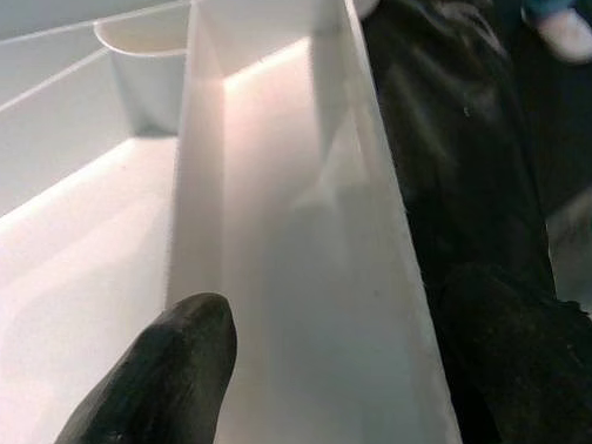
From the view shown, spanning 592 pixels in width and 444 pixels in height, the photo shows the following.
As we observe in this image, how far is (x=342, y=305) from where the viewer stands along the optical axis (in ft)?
0.424

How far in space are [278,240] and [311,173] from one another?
0.091 ft

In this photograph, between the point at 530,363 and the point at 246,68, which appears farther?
the point at 246,68

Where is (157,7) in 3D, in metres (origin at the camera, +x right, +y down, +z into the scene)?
(-0.055, -0.086, 0.196)

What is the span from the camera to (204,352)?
0.082 m

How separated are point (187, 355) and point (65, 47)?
0.171 metres

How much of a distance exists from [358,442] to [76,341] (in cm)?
9.0

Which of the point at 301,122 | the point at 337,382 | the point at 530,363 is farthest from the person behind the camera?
the point at 301,122

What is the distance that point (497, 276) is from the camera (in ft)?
0.296

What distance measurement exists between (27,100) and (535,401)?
191mm

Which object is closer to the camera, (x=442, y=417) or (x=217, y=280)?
(x=442, y=417)

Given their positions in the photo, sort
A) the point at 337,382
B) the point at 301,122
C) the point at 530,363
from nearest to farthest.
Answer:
1. the point at 530,363
2. the point at 337,382
3. the point at 301,122

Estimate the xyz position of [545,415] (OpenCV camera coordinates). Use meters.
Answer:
(0.036, 0.028, 0.068)

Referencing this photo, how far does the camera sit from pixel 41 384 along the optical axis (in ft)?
0.451

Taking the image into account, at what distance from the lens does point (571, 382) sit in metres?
0.064

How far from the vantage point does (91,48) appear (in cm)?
19.8

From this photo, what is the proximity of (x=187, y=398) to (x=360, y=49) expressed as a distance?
0.124 meters

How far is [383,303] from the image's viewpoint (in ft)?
0.405

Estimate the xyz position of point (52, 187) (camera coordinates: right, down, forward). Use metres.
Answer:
(-0.099, -0.014, 0.196)

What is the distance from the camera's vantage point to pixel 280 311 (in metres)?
0.134

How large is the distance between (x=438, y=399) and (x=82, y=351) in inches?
4.06

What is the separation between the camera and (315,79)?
188mm

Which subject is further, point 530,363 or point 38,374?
point 38,374
